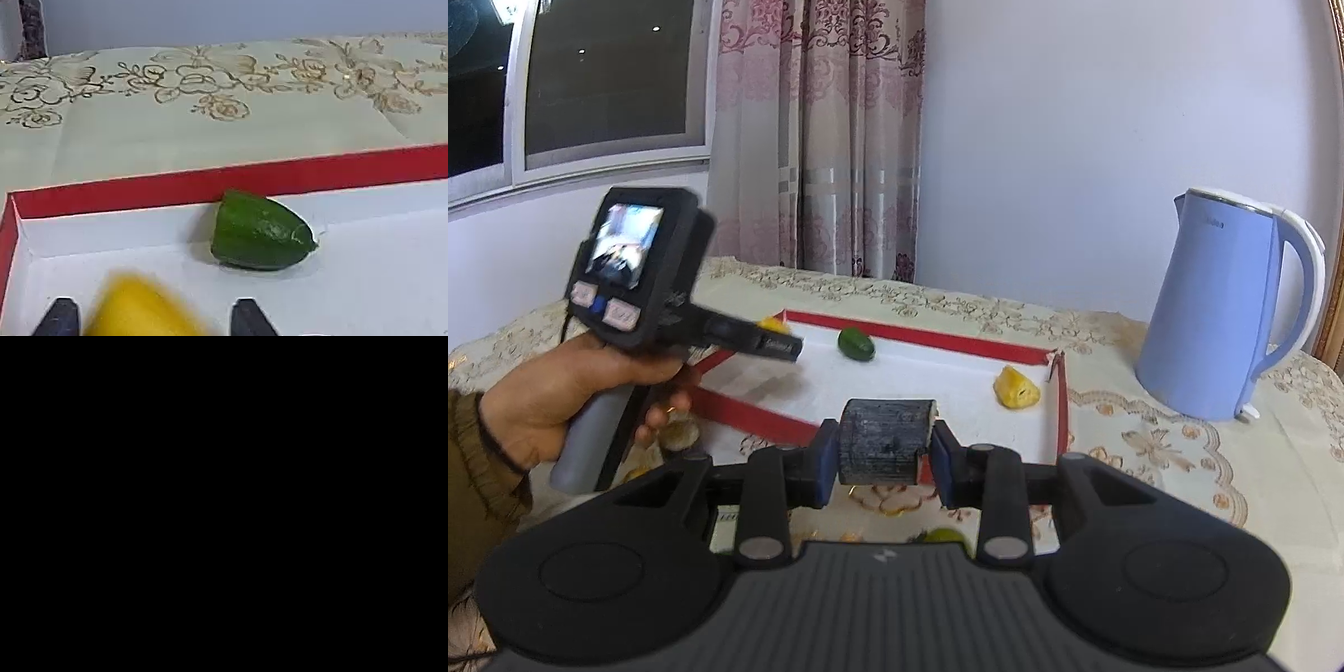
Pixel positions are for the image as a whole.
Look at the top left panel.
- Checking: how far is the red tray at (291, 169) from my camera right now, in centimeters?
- 27.2 centimeters
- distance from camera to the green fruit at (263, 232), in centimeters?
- 24.1 centimeters
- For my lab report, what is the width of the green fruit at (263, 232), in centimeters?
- 3.0 centimeters
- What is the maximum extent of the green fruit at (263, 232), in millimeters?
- 44 millimeters
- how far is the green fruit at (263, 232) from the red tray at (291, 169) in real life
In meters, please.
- 0.043 meters
